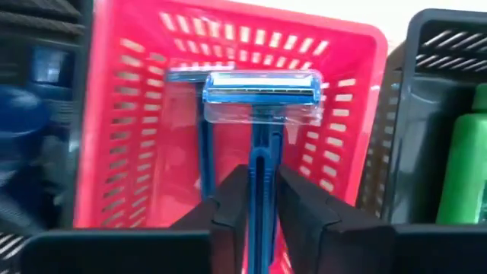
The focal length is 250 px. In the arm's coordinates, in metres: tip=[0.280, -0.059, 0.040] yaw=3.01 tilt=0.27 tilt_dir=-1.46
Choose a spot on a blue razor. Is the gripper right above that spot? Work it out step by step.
Blue razor: at (260, 153)
Going straight down, the gripper lands at: (266, 178)
Gap right in the image: about -0.003 m
Gap up in the image: about 0.013 m
Image right, in the arm's axes = (cos(yaw), sin(yaw)) = (cos(3.01), sin(3.01)) = (-0.991, 0.131)
Image up, in the arm's axes = (-sin(yaw), cos(yaw)) = (-0.131, -0.991)
Move = gap right * image right + gap up * image up = -0.003 * (-0.991, 0.131) + 0.013 * (-0.131, -0.991) = (0.001, -0.013) m
New position = tip + move = (0.280, -0.059) + (0.001, -0.013) = (0.281, -0.072) m
Distance to move = sqrt(0.001^2 + (-0.013)^2) = 0.013 m
Lined up (within 0.02 m)? 0.013 < 0.02, so yes
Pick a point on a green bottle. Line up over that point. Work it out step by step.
Green bottle: at (466, 163)
Going straight down, the gripper lands at: (266, 178)
Gap right in the image: about 0.113 m
Gap up in the image: about 0.001 m
Image right, in the arm's axes = (cos(yaw), sin(yaw)) = (cos(3.01), sin(3.01)) = (-0.991, 0.131)
Image up, in the arm's axes = (-sin(yaw), cos(yaw)) = (-0.131, -0.991)
Move = gap right * image right + gap up * image up = 0.113 * (-0.991, 0.131) + 0.001 * (-0.131, -0.991) = (-0.112, 0.014) m
New position = tip + move = (0.280, -0.059) + (-0.112, 0.014) = (0.168, -0.045) m
Distance to move = sqrt((-0.112)^2 + 0.014^2) = 0.113 m
Already lined up (within 0.02 m)? 0.113 >= 0.02, so no
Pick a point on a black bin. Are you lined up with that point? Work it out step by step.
Black bin: at (426, 114)
Going straight down, the gripper lands at: (266, 178)
Gap right in the image: about 0.102 m
Gap up in the image: about 0.028 m
Image right, in the arm's axes = (cos(yaw), sin(yaw)) = (cos(3.01), sin(3.01)) = (-0.991, 0.131)
Image up, in the arm's axes = (-sin(yaw), cos(yaw)) = (-0.131, -0.991)
Move = gap right * image right + gap up * image up = 0.102 * (-0.991, 0.131) + 0.028 * (-0.131, -0.991) = (-0.105, -0.014) m
New position = tip + move = (0.280, -0.059) + (-0.105, -0.014) = (0.175, -0.073) m
Distance to move = sqrt((-0.105)^2 + (-0.014)^2) = 0.106 m
Lined up (within 0.02 m)? 0.106 >= 0.02, so no
